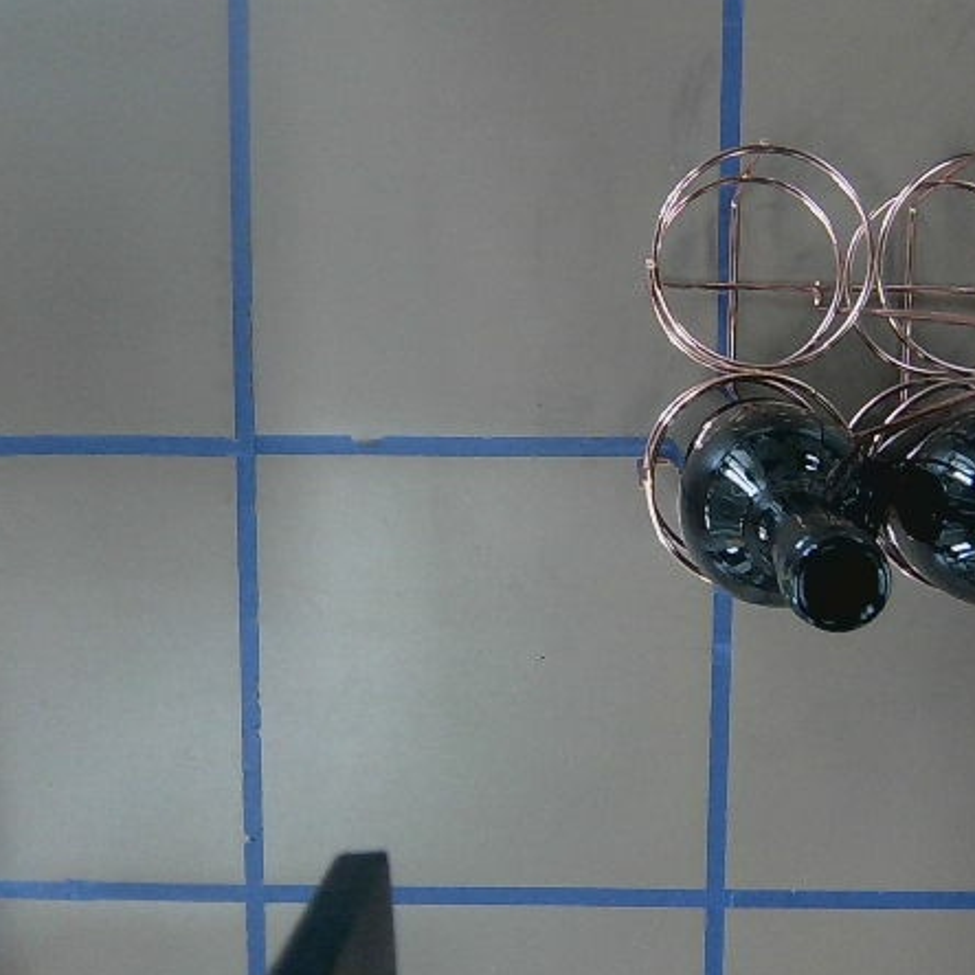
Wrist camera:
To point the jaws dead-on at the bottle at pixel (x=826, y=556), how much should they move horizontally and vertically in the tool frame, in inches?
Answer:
Jog 1.6 inches to the right and 1.1 inches up.
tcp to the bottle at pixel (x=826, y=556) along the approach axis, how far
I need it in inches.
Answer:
Estimated 4.3 inches.
